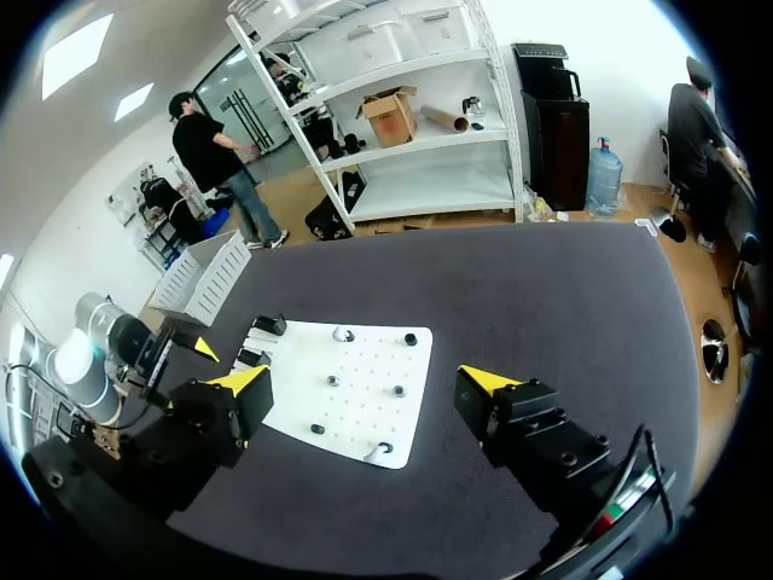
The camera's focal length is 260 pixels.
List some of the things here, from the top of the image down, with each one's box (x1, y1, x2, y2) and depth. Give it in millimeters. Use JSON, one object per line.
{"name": "cardboard box", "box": [356, 86, 417, 147], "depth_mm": 1037}
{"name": "cardboard tube", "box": [420, 105, 469, 132], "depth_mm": 1059}
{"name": "white metal shelf", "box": [321, 112, 507, 172], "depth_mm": 1136}
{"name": "white metal shelf", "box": [350, 164, 515, 222], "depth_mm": 1567}
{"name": "white plastic basket", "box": [149, 232, 251, 326], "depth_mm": 590}
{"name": "black plastic part", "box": [251, 314, 286, 336], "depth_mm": 351}
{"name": "white pegboard", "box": [244, 321, 432, 469], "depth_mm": 264}
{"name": "black plastic part", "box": [237, 348, 271, 367], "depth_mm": 332}

